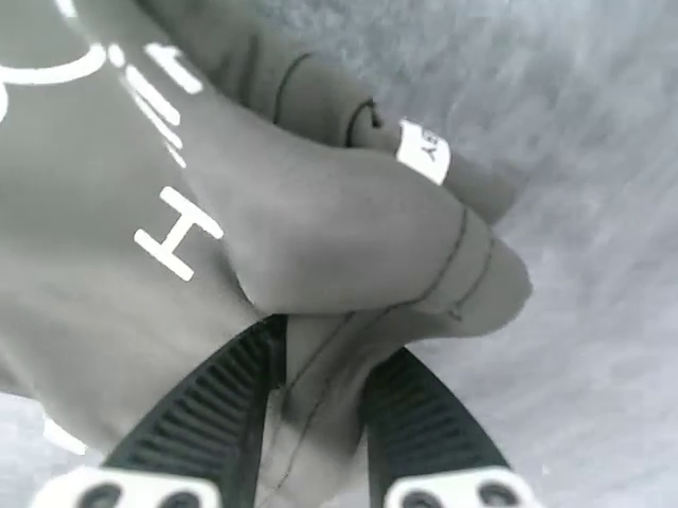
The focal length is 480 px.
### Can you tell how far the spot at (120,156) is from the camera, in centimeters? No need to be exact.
The depth is 13 cm.

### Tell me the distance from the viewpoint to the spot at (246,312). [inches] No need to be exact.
Roughly 6 in.

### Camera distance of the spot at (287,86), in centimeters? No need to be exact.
The depth is 12 cm.

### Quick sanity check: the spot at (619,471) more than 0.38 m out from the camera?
No

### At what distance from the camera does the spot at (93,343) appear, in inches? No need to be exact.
Looks like 6 in.

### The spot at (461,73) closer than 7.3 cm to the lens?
No

